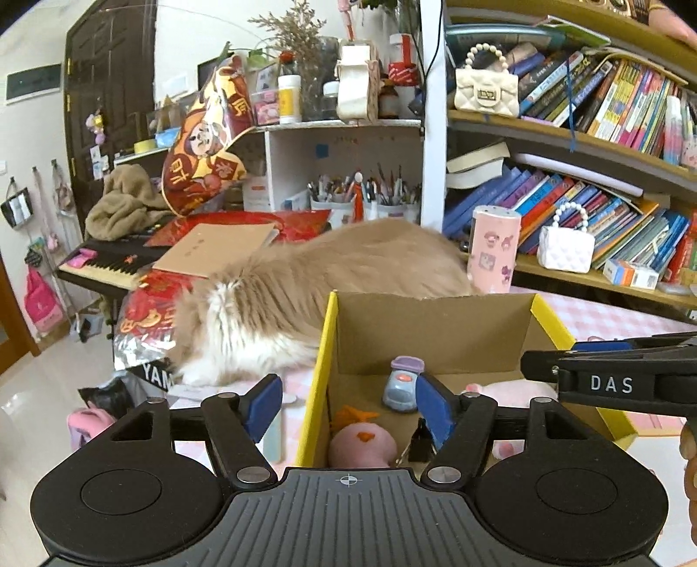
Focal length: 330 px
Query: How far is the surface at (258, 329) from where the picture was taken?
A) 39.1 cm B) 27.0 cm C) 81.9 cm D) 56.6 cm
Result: A
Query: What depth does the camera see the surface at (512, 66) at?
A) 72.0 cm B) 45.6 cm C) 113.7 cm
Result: B
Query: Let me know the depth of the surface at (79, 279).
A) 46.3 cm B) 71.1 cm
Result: B
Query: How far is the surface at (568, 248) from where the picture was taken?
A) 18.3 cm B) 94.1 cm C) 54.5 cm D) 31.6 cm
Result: C
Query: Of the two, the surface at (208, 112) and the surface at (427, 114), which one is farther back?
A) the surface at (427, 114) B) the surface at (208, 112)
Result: B
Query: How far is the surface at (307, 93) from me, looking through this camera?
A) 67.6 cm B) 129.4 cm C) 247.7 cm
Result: A
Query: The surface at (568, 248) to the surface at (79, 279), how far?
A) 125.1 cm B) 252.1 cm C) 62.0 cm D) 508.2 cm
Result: A
